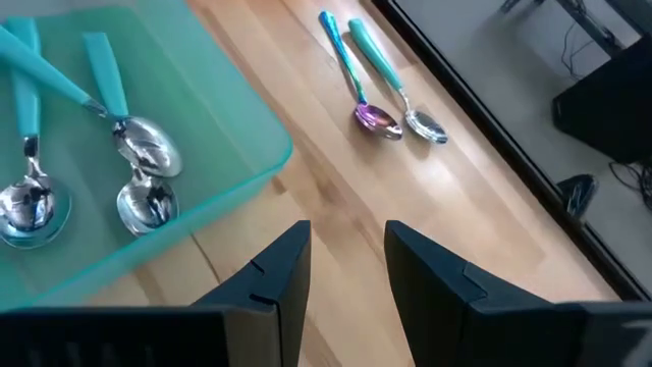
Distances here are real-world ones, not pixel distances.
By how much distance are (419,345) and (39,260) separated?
24.5 cm

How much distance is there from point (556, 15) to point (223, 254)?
3402 millimetres

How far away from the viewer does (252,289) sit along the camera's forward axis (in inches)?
2.52

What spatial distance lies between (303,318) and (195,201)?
20.0cm

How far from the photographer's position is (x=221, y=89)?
317 millimetres

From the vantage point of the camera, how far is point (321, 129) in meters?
0.337

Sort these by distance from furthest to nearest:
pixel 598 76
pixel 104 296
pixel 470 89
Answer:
pixel 598 76 → pixel 470 89 → pixel 104 296

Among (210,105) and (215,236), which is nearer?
(215,236)

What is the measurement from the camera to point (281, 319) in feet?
0.208

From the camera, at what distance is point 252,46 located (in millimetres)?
354

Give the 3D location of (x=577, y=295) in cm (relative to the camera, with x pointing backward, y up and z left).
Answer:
(-35.3, -12.0, -27.3)

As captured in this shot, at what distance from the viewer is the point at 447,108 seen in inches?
16.45

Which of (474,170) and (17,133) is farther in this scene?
(474,170)

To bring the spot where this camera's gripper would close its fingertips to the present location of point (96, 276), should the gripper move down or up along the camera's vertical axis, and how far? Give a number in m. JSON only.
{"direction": "down", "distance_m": 0.032}

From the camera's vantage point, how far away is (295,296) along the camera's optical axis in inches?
3.02

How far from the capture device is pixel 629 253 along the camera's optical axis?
5.686 ft

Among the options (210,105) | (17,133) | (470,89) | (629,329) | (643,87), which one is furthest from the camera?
(643,87)

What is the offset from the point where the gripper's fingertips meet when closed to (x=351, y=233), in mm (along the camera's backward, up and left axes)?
(-188, -26, -14)

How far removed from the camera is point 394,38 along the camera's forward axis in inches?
17.56

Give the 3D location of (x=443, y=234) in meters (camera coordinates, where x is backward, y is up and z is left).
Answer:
(-0.331, -0.051, -0.119)

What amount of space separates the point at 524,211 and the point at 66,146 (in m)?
0.452

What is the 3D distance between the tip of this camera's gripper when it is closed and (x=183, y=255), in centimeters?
17.8

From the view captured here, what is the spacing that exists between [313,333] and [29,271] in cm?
19.2

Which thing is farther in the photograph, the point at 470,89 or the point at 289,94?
the point at 470,89

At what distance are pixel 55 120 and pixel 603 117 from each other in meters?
2.467

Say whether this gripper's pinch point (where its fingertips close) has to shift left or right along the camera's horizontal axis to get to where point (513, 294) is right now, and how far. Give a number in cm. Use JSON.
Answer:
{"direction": "right", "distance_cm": 2.5}

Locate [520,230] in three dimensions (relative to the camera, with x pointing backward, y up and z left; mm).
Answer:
(-367, -53, -219)
